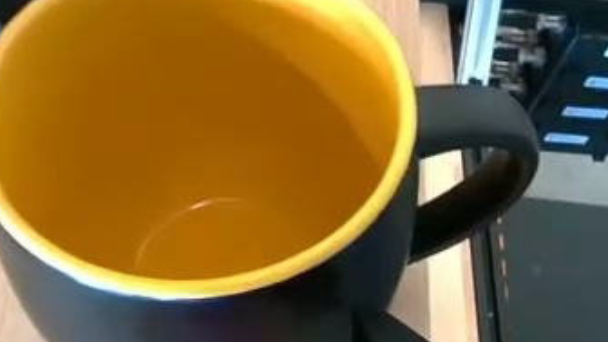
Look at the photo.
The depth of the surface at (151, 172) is 6 in.
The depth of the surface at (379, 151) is 6 in.
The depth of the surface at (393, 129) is 5 in.
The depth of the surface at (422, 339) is 3 in.
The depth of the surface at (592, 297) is 52 in.
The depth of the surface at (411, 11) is 11 in.
